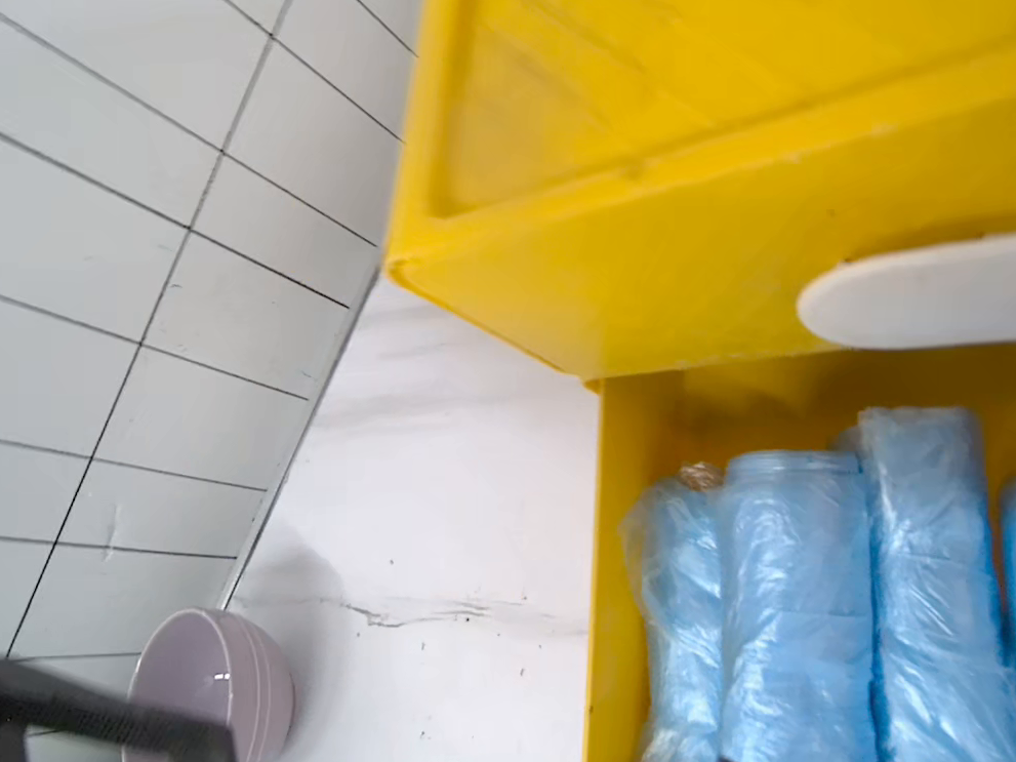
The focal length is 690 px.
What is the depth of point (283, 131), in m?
0.504
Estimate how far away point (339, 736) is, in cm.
41.7
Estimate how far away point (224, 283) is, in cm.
50.8
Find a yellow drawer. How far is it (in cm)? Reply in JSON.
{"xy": [797, 36], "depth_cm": 10.3}
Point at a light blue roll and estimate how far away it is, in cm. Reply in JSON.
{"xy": [797, 728], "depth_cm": 16.6}
